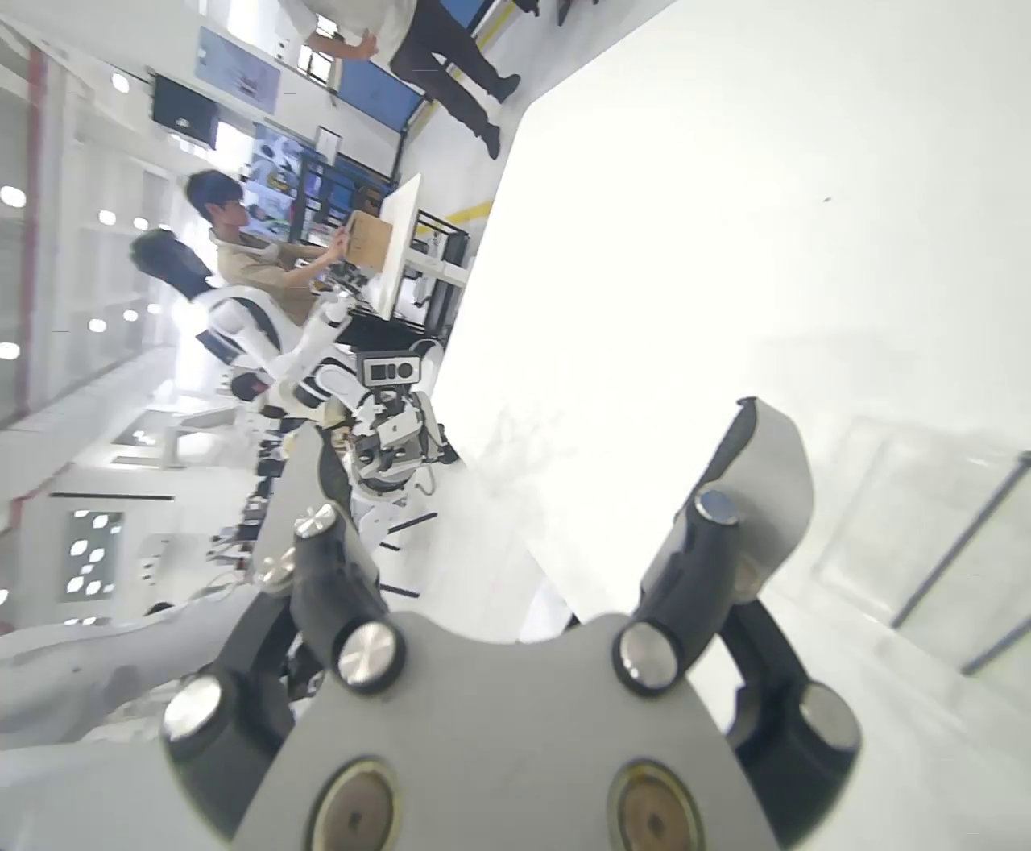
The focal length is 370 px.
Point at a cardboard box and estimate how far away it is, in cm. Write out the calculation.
Pixel: (366, 234)
Edge pixels: (360, 266), (371, 215)
Size in the image = sqrt((371 - 360)^2 + (266 - 215)^2) = 52 px
Actual size ≈ 22.7 cm
Distance from the camera = focal length * actual size / size in the image = 370 * 22.7 / 52 = 161.5 cm
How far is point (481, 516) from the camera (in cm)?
192.4
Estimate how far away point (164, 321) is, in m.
4.065
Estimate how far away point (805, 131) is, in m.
0.240
